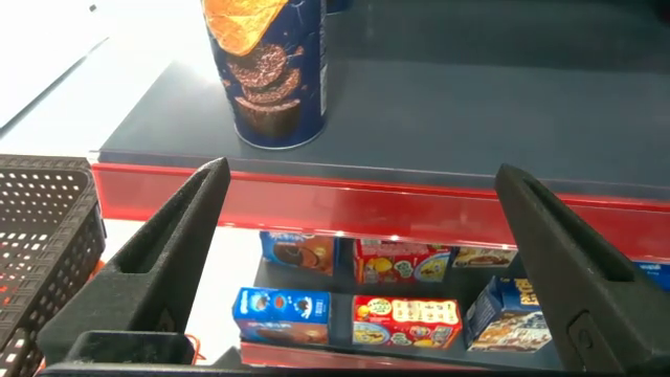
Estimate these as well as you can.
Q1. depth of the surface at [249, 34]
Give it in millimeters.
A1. 170mm

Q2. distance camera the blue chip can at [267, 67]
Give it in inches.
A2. 7.2in

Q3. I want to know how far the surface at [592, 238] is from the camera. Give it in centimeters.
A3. 8.8cm

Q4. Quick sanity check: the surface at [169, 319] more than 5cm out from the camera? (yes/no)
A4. yes

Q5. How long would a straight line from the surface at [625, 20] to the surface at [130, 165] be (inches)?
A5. 18.6in

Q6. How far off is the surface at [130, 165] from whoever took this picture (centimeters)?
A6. 22.2cm

